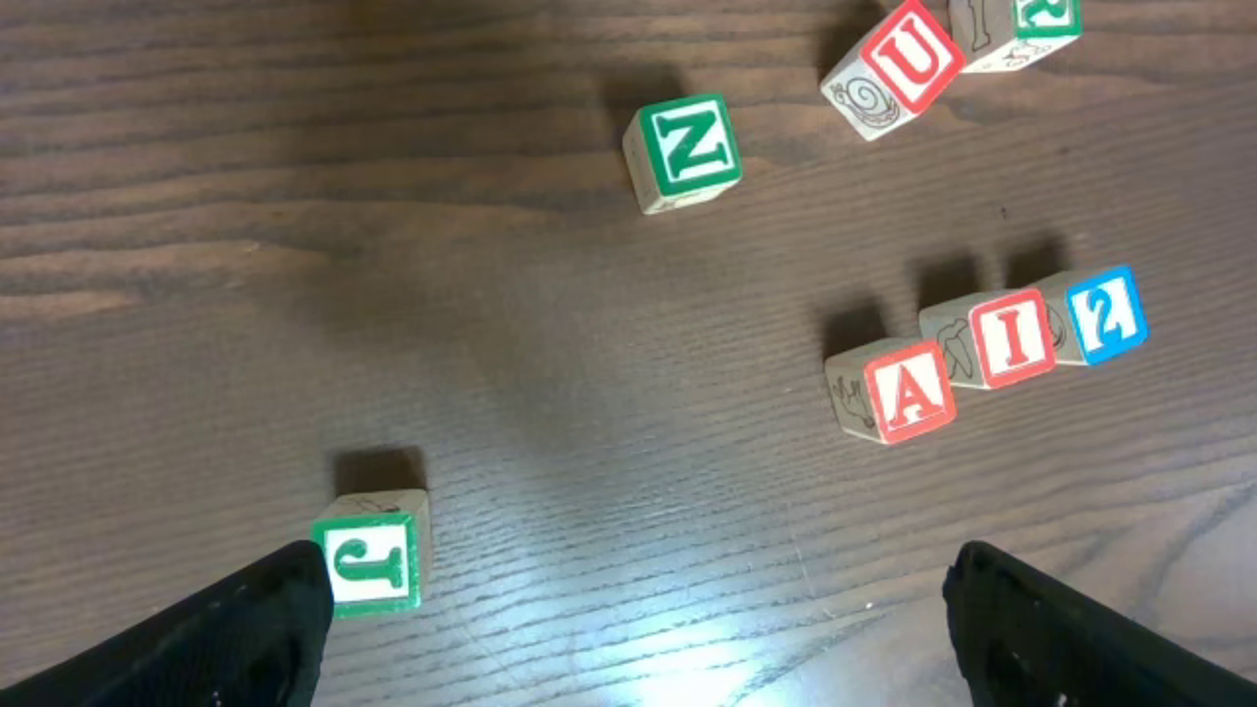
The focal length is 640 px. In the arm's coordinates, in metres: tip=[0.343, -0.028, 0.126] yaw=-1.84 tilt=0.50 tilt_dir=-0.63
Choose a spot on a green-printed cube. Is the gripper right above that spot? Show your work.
Green-printed cube: pixel (1006, 30)
Where the gripper would land: (560, 451)
Offset right in the image ≈ 0.154 m
Offset up in the image ≈ 0.151 m
Image right, in the arm's axes = (cos(yaw), sin(yaw)) = (cos(-1.84), sin(-1.84)) = (-0.266, -0.964)
Image up, in the arm's axes = (-sin(yaw), cos(yaw)) = (0.964, -0.266)
Move = offset right · image right + offset up · image up = 0.154 · (-0.266, -0.964) + 0.151 · (0.964, -0.266) = (0.105, -0.189) m
Target = tip + move = (0.343, -0.028) + (0.105, -0.189) = (0.448, -0.217) m
Length of the move = √(0.105² + (-0.189)²) = 0.216 m
Lined up (within 0.02 m)? 0.216 ≥ 0.02, so no
